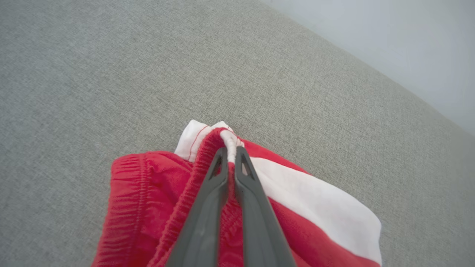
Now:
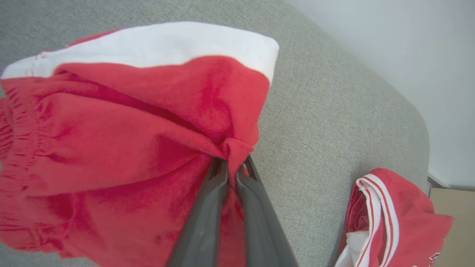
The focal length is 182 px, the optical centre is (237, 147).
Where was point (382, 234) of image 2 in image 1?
out of view
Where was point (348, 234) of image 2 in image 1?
out of view
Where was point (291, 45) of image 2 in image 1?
[410, 116]
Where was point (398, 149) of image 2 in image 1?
out of view
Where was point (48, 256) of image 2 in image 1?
out of view
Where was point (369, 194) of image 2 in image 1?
out of view
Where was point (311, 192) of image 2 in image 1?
out of view
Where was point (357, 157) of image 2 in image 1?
out of view
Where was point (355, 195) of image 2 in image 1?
out of view
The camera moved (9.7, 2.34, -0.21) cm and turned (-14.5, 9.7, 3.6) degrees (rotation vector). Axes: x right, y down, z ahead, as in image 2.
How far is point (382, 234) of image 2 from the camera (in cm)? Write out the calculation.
In image 1: out of view, so can't triangulate
Estimated depth ≈ 21.0 cm
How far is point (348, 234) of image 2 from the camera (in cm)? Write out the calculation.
In image 1: out of view, so can't triangulate
Estimated depth ≈ 20.7 cm
